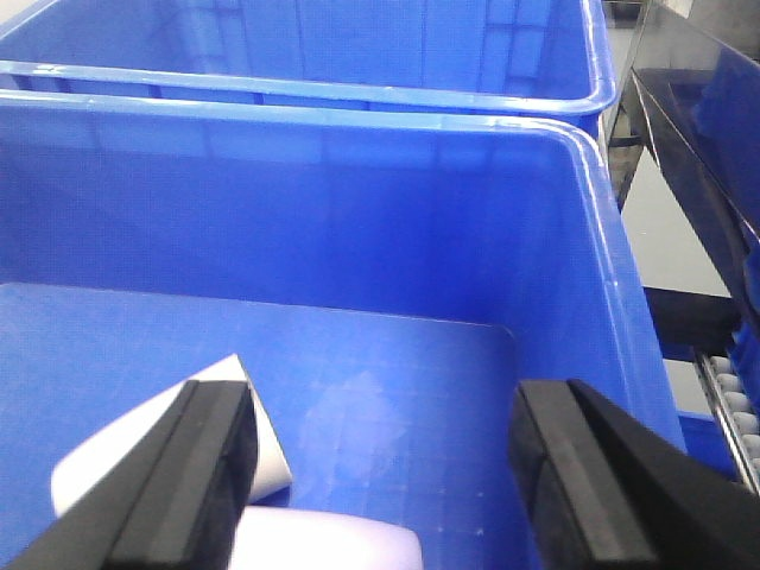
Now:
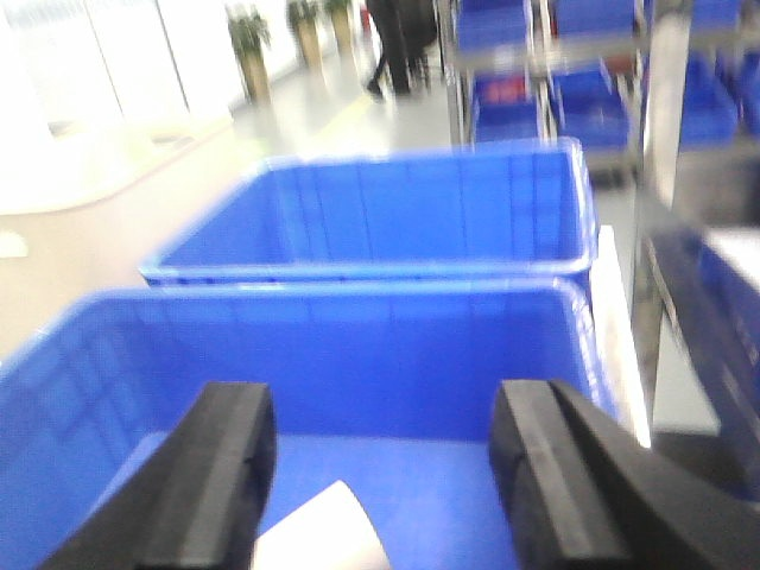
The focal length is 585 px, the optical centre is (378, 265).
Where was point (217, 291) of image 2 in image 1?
[67, 100]
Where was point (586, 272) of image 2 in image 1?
[595, 116]
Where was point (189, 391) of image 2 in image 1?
[45, 236]
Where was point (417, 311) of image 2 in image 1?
[363, 153]
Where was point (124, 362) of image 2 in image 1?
out of view
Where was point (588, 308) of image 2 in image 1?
[606, 166]
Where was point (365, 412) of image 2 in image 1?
[285, 277]
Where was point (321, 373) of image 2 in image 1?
[226, 226]
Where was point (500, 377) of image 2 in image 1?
[463, 246]
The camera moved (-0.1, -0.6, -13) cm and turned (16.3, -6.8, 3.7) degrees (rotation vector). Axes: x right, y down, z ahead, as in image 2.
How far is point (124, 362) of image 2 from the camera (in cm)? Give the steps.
Same point in image 1: out of view, so can't triangulate
Depth by eye ≈ 53.5 cm
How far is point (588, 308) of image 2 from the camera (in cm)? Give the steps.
Same point in image 1: (606, 166)
Lens distortion: small
With the camera's turn undone = (606, 166) rotated by (-16.3, 6.8, -3.7) degrees = (686, 315)
Shift in x = 686 - 588 = 98 px
Pixels from centre = 686 - 378 = 308 px
Depth = (focal length * move right - pixels from centre * move ahead) / shift = (585 * (-0.1) - 308 * (-13)) / 98 = (-58.5 - (-4004)) / 98 = 3945.5 / 98 = 40.3 cm
